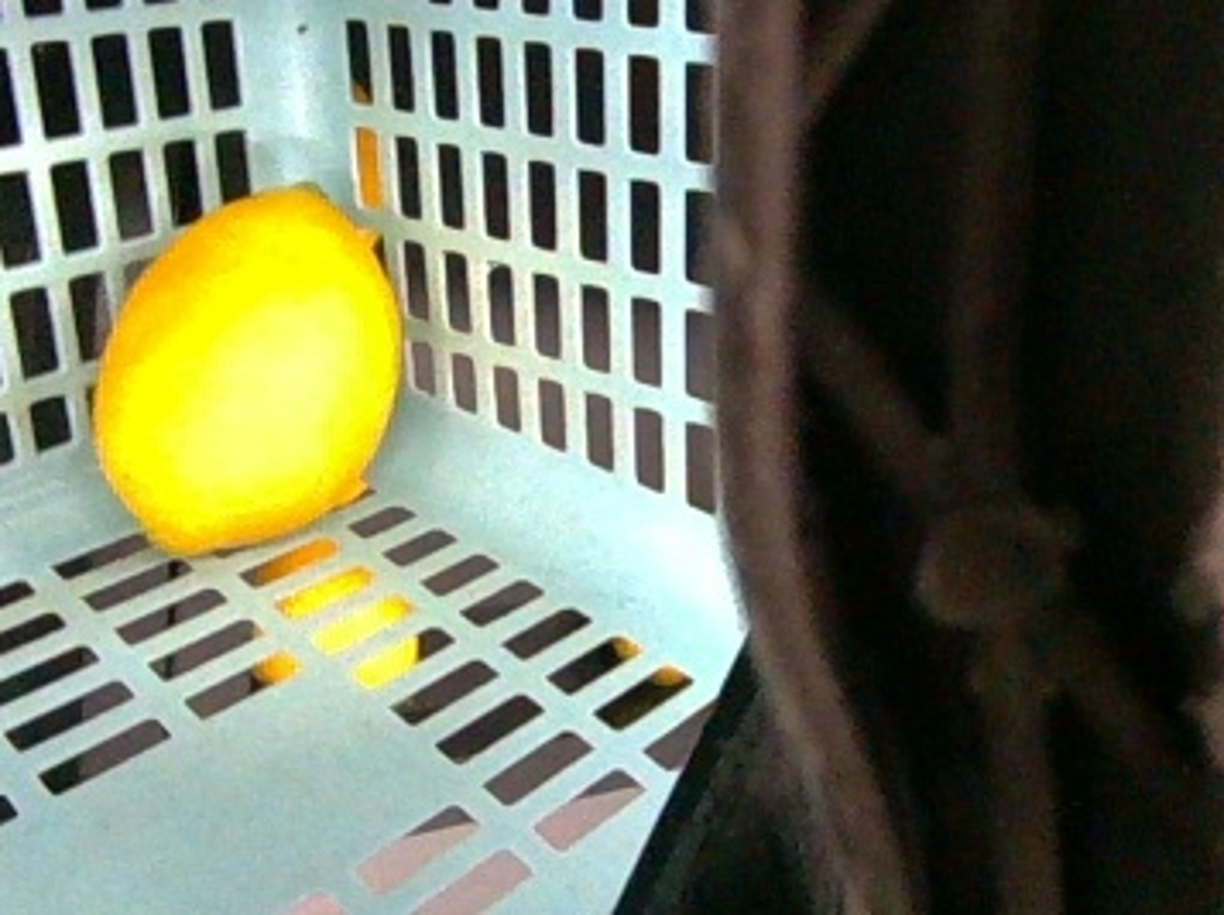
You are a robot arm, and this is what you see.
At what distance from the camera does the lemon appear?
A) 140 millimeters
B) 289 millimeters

B) 289 millimeters

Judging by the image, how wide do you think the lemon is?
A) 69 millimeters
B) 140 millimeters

A) 69 millimeters

